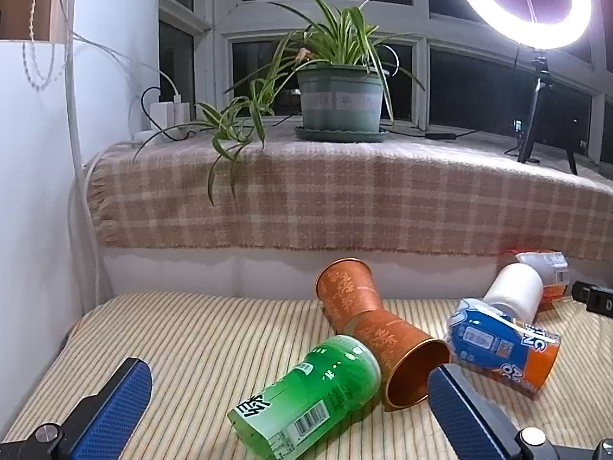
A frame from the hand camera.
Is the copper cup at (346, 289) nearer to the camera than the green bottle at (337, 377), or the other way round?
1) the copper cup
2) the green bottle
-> 2)
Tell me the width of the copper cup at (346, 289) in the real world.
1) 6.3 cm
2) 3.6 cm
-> 1)
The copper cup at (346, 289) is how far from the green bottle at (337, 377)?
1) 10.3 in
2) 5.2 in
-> 2)
